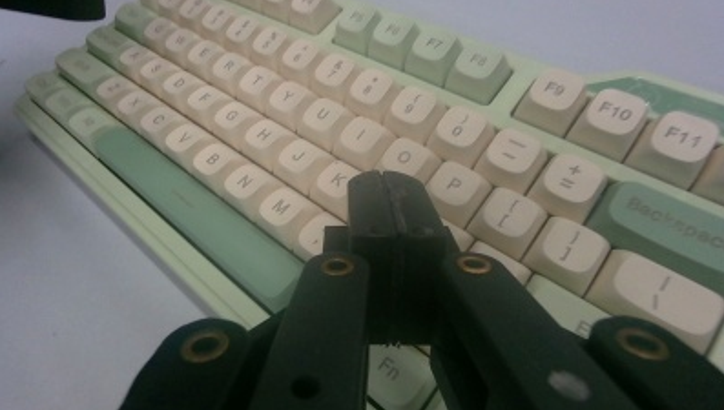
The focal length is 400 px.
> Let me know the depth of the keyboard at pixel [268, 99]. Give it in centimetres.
16.1 cm
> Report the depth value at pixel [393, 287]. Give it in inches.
3.2 in
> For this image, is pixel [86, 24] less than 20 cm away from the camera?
No
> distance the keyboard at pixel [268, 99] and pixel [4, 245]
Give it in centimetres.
14.1 cm
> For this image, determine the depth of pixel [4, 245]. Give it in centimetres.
17.6 cm
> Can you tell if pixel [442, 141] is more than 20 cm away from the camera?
No
